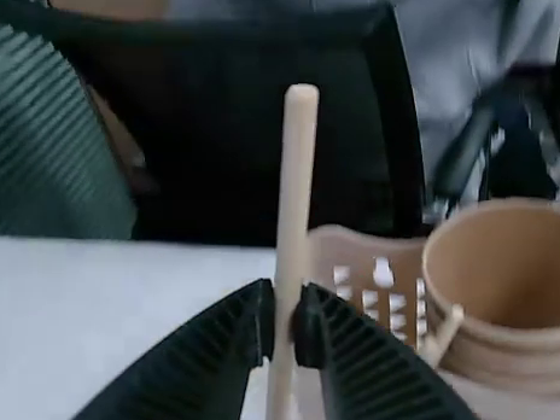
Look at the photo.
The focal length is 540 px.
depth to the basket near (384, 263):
0.300 m
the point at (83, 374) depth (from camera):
0.450 m
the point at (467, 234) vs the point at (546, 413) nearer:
the point at (546, 413)
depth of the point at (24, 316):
0.511 m
